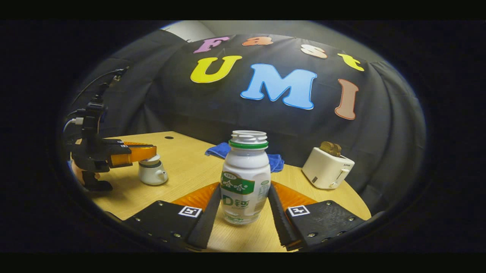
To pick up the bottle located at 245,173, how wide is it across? 51 millimeters.
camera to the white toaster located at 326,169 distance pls 324 millimeters.
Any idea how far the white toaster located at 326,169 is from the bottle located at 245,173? 347 millimeters.
